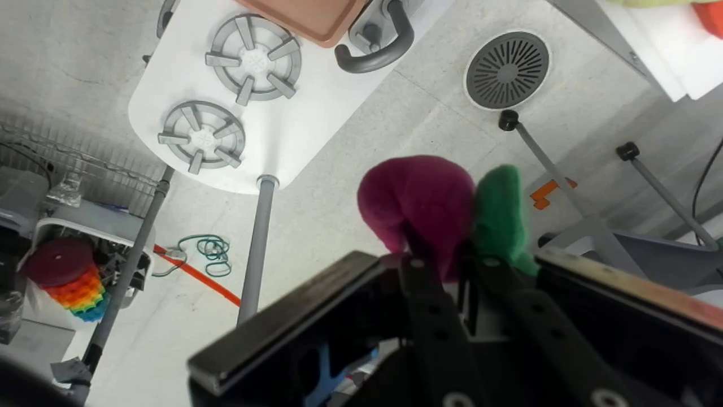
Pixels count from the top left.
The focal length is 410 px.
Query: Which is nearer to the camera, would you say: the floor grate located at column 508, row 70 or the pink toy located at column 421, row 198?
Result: the pink toy
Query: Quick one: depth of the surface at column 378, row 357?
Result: about 12.2 centimetres
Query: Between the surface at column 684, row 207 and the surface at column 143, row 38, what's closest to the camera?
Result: the surface at column 143, row 38
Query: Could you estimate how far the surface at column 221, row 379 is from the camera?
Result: about 8.2 centimetres
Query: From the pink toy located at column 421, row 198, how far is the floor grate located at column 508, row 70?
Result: about 110.9 centimetres
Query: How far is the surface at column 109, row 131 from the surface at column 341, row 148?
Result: about 68.1 centimetres
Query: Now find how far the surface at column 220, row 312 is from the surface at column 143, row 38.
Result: about 125.3 centimetres
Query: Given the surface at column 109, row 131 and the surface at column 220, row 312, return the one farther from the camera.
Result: the surface at column 220, row 312
